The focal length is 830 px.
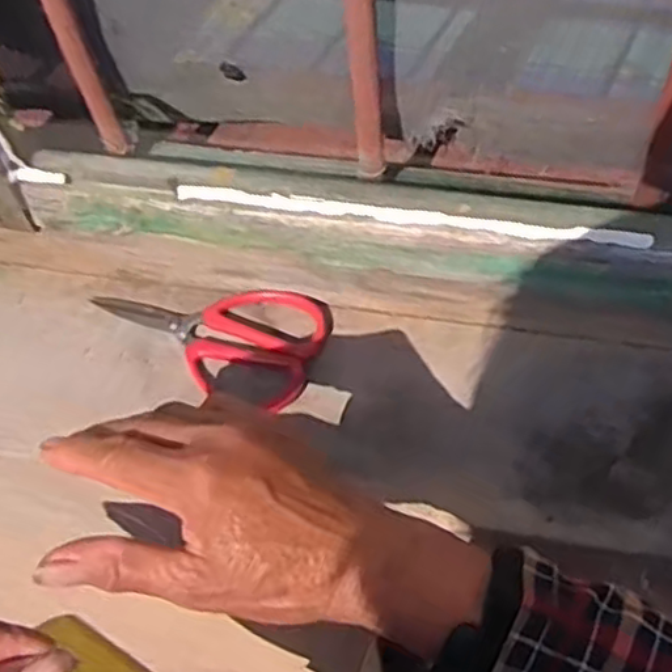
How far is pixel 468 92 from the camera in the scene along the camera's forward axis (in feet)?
1.448

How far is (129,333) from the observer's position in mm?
516

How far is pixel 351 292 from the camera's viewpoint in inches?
19.75

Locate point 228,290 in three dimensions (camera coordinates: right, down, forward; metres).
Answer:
(-0.066, -0.028, 0.524)

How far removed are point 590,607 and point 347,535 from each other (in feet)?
0.318

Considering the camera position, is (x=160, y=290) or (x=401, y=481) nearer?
(x=401, y=481)

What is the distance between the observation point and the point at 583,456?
44.4cm

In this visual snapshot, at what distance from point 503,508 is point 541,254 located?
13.6cm

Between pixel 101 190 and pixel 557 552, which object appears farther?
pixel 101 190

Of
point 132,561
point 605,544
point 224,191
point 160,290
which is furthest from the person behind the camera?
point 160,290

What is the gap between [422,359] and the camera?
19.16 inches

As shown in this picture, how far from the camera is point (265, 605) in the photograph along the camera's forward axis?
12.32 inches

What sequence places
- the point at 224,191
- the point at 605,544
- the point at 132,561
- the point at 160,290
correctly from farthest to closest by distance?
the point at 160,290 → the point at 224,191 → the point at 605,544 → the point at 132,561

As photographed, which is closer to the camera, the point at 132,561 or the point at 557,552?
the point at 132,561

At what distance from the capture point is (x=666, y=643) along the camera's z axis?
307mm

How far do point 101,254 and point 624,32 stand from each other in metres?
0.324

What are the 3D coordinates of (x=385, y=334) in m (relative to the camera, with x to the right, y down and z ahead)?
(0.030, -0.001, 0.498)

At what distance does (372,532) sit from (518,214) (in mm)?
194

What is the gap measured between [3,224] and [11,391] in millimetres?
101

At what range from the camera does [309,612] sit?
31.4 cm

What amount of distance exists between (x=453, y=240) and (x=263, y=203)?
10.3 centimetres

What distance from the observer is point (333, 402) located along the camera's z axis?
477mm

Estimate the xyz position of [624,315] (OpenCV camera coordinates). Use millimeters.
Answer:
(161, -12, 458)
